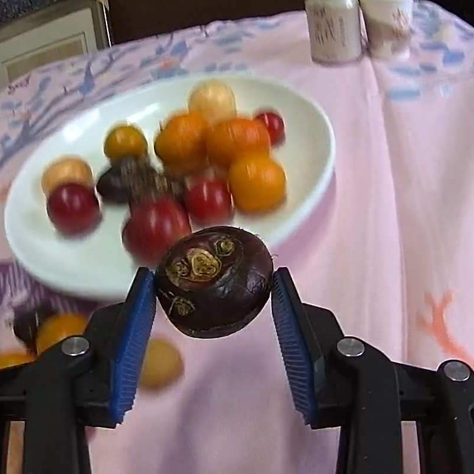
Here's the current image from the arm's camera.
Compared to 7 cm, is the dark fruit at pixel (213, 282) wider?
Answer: no
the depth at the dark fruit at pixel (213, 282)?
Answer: The camera is 109 mm from the dark fruit at pixel (213, 282).
